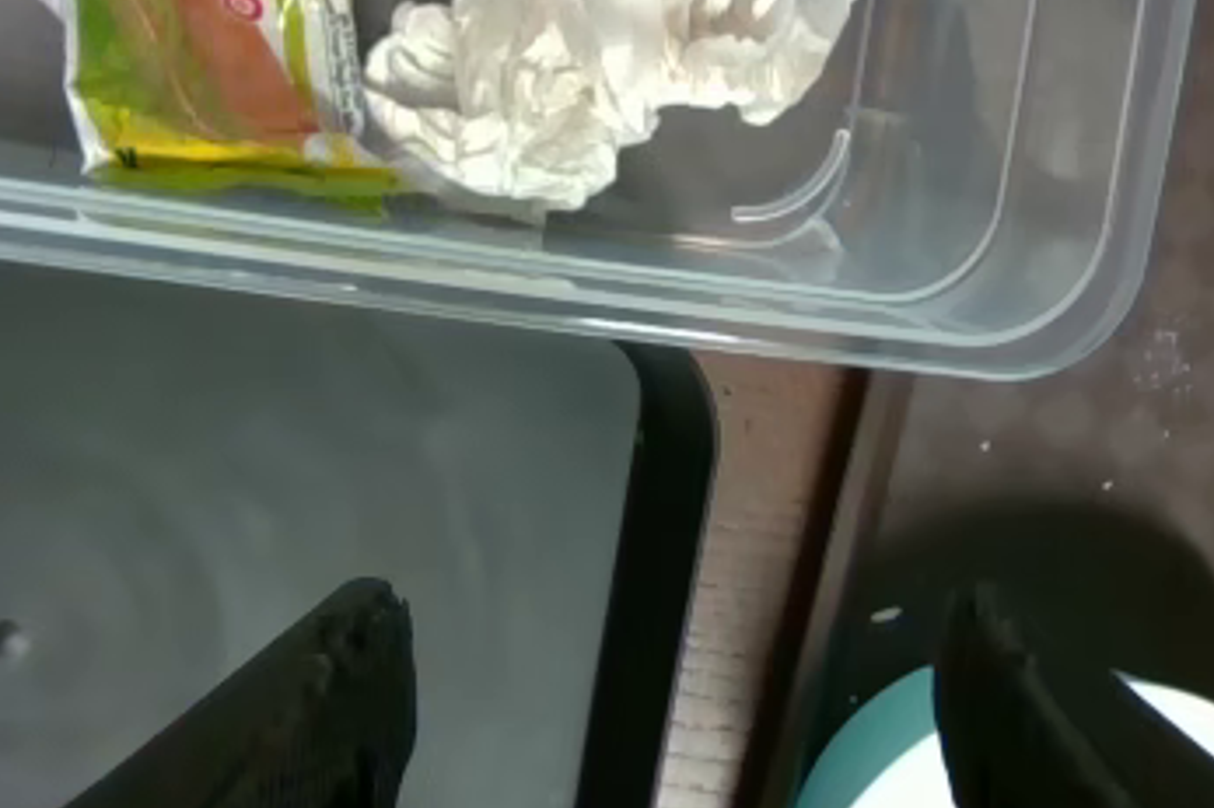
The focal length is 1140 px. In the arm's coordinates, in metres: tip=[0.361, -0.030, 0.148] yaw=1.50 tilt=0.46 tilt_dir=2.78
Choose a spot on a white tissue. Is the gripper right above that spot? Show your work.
White tissue: at (641, 5)
Going straight down, the gripper lands at: (566, 381)
Error right in the image ≈ 0.011 m
Error up in the image ≈ 0.073 m
Image right, in the arm's axes = (cos(yaw), sin(yaw)) = (cos(1.50), sin(1.50)) = (0.071, 0.997)
Image up, in the arm's axes = (-sin(yaw), cos(yaw)) = (-0.997, 0.071)
Move = error right × image right + error up × image up = 0.011 × (0.071, 0.997) + 0.073 × (-0.997, 0.071) = (-0.072, 0.016) m
New position = tip + move = (0.361, -0.030) + (-0.072, 0.016) = (0.289, -0.014) m
Length of the move = √((-0.072)² + 0.016²) = 0.074 m
Lined up (within 0.02 m)? 0.074 ≥ 0.02, so no
